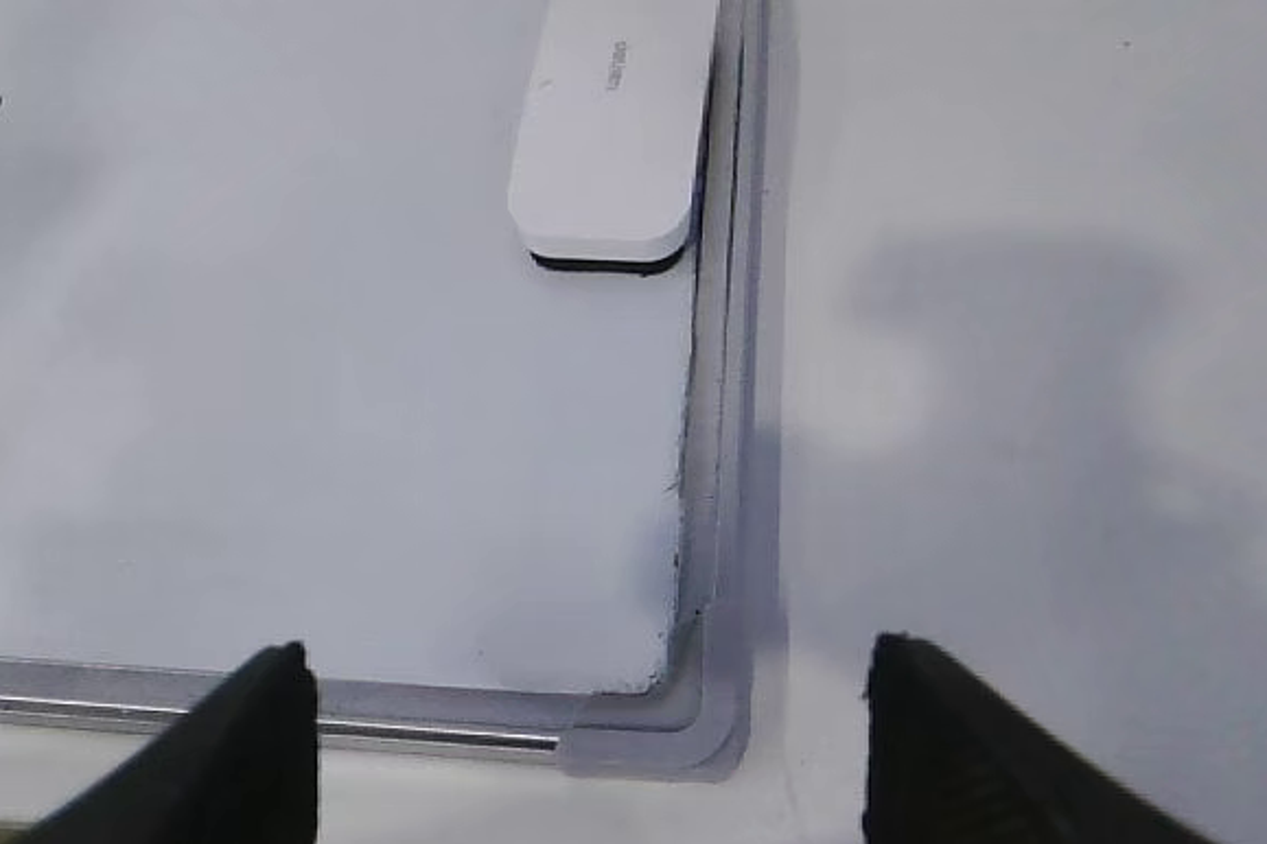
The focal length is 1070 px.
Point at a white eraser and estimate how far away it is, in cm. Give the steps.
Location: (602, 184)
Edge pixels: (522, 119), (700, 141)
Size in the image = √((700 - 522)² + (141 - 119)²) = 179 px
Physical size ≈ 6.1 cm
Distance = focal length · physical size / size in the image = 1070 · 6.1 / 179 = 36.5 cm
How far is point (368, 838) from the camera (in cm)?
29.0
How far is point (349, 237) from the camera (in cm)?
38.5
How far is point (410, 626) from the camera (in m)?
0.310
